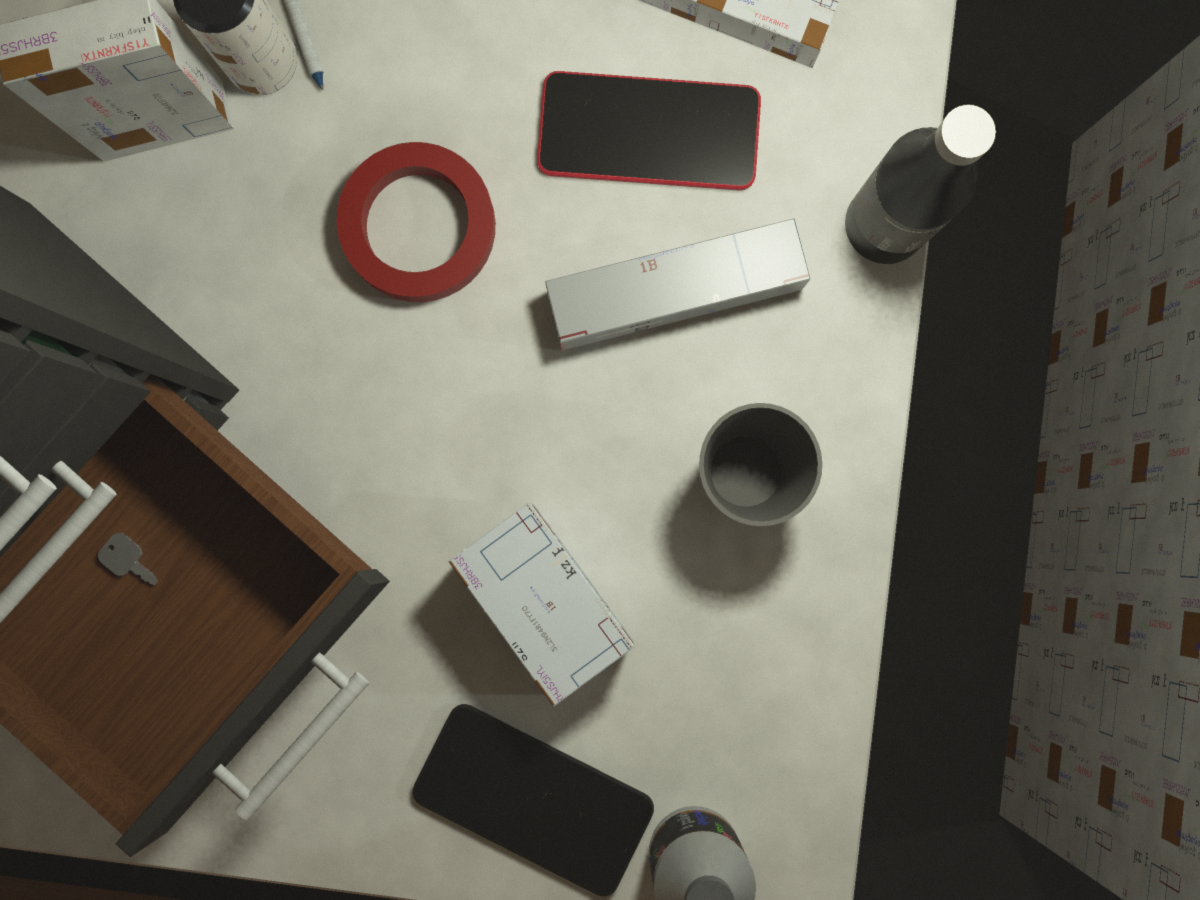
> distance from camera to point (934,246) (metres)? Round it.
1.84 metres
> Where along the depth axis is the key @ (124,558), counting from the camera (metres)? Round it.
0.91 metres
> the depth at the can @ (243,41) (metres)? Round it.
0.93 metres
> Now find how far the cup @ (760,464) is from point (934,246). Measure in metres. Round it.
0.93 metres
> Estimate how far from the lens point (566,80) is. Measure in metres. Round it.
1.03 metres
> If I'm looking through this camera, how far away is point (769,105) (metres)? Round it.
1.04 metres
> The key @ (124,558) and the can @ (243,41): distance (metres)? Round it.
0.35 metres
